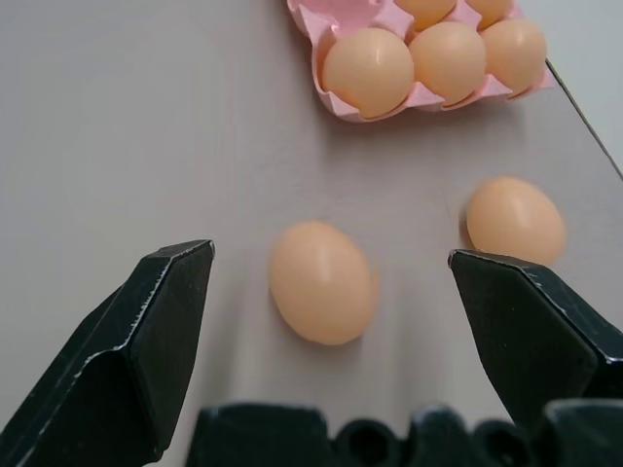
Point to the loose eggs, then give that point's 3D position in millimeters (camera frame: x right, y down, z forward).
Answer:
(323, 282), at (6, 16, 126)

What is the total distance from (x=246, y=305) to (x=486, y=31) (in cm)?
18.9

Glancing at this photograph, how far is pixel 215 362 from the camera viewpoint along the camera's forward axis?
13.3 centimetres

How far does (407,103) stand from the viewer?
17.4 centimetres

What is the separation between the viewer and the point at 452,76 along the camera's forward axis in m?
0.182

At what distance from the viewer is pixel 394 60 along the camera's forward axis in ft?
0.549

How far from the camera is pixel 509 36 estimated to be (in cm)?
19.4

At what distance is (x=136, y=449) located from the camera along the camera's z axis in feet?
0.206

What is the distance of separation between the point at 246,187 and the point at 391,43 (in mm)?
90

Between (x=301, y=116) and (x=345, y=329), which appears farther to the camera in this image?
(x=301, y=116)

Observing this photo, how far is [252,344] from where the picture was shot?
0.138 metres

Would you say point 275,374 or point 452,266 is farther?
point 275,374

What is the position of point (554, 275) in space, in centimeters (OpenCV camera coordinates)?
(4.7, 0.8, 7.2)

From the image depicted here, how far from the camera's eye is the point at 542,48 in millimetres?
193

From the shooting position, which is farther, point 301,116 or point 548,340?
point 301,116

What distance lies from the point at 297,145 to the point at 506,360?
129mm

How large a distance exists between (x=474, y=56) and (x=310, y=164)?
3.77 inches

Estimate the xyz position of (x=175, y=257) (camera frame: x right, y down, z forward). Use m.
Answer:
(-0.026, 0.005, 0.076)
